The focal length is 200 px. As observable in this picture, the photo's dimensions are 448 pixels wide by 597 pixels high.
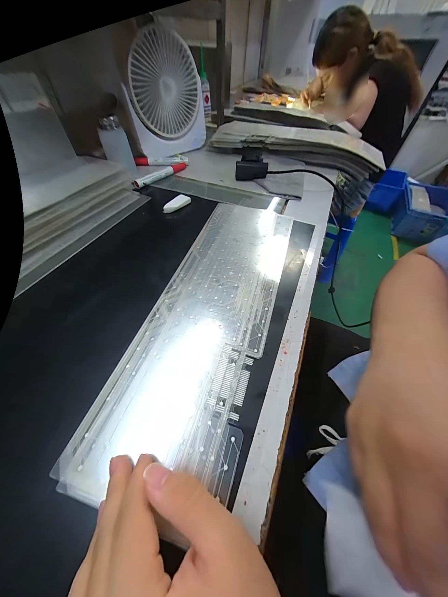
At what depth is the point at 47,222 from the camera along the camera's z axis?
28.0 centimetres

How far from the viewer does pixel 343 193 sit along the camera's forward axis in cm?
99.5

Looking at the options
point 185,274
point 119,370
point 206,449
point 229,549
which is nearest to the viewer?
point 229,549

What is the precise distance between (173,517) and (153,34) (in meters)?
0.68

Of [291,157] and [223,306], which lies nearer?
[223,306]

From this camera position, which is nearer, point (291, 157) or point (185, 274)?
point (185, 274)

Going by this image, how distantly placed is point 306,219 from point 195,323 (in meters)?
0.29

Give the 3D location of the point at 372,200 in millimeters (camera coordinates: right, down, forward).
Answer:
(1539, -1020, 2041)

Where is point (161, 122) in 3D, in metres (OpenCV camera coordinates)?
(-0.160, -0.450, 0.504)

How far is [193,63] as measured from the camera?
17.18 inches

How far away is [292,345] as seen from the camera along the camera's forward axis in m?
0.21

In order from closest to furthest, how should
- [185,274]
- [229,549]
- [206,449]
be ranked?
[229,549] → [206,449] → [185,274]

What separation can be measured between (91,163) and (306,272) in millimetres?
459

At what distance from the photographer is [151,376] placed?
190 millimetres

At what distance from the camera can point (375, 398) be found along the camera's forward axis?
145mm

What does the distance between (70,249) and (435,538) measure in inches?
17.20

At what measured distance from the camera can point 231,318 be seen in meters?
0.23

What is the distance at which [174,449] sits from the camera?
0.517ft

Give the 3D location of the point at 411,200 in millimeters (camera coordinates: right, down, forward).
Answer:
(1733, -908, 1817)

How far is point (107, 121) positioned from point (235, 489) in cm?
59.3

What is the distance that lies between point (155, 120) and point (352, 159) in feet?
1.63

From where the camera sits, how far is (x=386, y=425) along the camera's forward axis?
12.6 centimetres

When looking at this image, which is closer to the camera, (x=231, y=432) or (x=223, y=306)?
(x=231, y=432)
